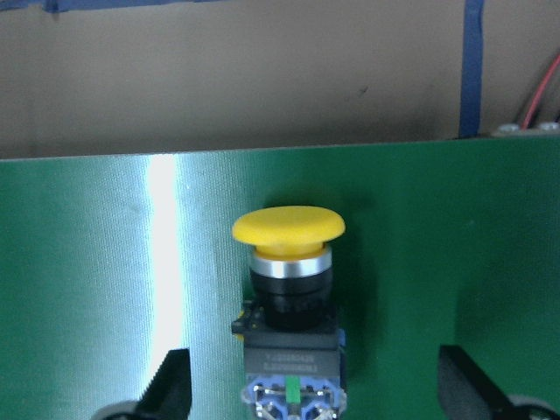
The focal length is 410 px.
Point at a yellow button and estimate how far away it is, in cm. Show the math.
Pixel: (289, 232)
Endpoints: (233, 232), (342, 232)
Size in the image = 342 − 233 = 109 px
Real size ≈ 3.9 cm
Distance = focal length × real size ÷ size in the image = 410 × 3.9 ÷ 109 = 14.7 cm
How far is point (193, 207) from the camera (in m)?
0.17
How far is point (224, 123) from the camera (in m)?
0.23
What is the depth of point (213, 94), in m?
0.23
